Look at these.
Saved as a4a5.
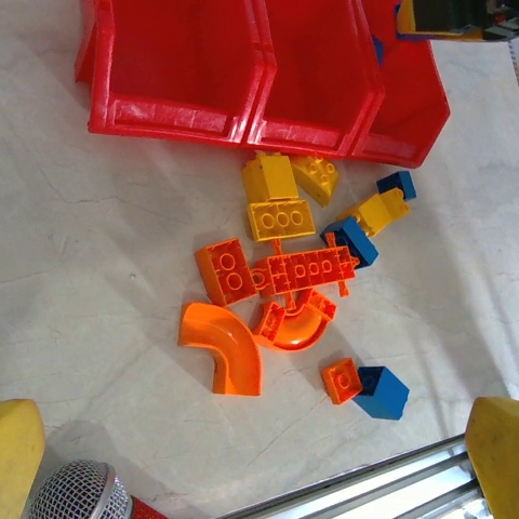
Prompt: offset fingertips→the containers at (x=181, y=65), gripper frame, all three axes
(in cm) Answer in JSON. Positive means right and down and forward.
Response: {"right_cm": -6.0, "down_cm": -6.4, "forward_cm": 33.6}

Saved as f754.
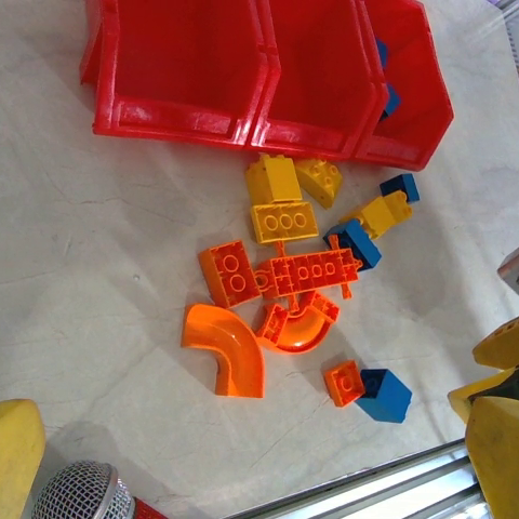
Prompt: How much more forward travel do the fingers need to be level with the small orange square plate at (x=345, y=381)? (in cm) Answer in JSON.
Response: {"answer_cm": 22.5}

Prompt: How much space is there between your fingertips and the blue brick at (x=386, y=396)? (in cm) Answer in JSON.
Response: {"answer_cm": 31.5}

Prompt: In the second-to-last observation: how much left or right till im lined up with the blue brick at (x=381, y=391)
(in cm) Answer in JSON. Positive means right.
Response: {"right_cm": 11.5}

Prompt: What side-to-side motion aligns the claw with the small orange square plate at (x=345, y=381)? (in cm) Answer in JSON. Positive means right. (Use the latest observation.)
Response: {"right_cm": 8.5}

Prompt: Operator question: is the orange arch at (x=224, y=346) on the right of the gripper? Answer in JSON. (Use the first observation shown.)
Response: {"answer": false}

